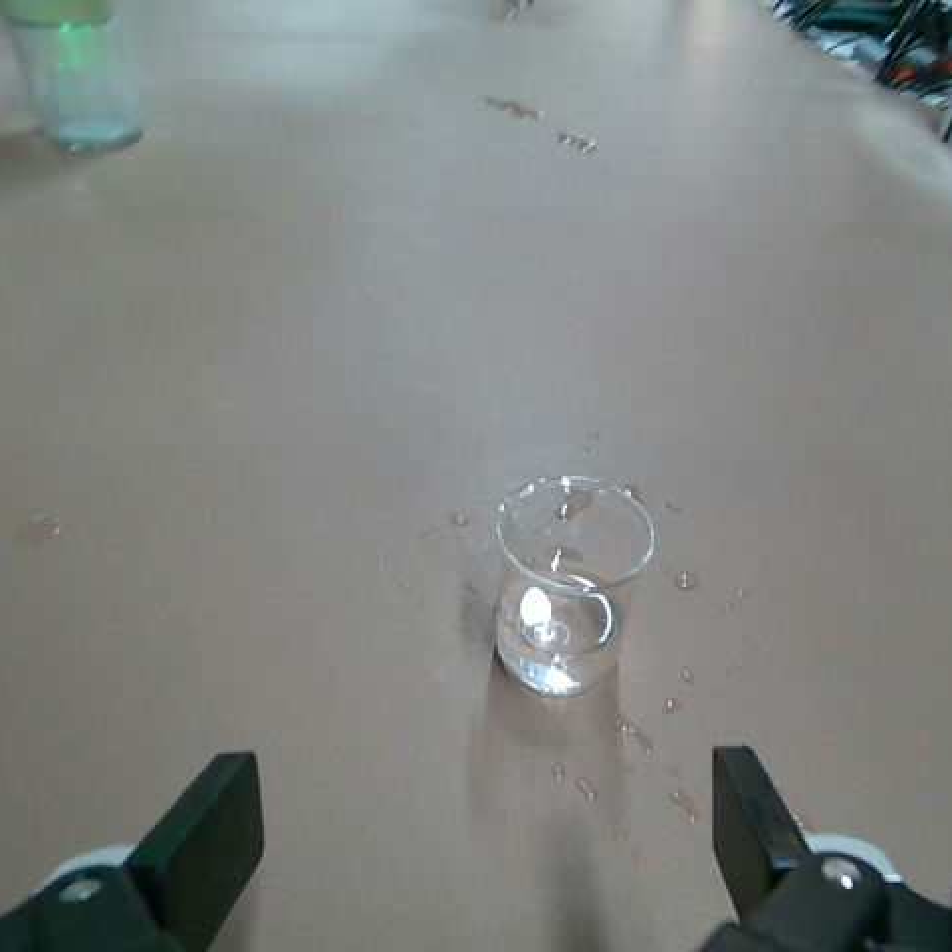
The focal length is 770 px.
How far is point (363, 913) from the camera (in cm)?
21.1
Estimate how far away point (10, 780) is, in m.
0.229
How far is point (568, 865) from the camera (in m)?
0.225
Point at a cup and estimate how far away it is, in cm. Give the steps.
Location: (70, 50)
Edge pixels: (28, 85), (123, 51)
Apparent span = √((123 − 28)² + (85 − 51)²) = 101 px
True span ≈ 7.1 cm
Distance = focal length × true span ÷ apparent span = 770 × 7.1 ÷ 101 = 54.1 cm
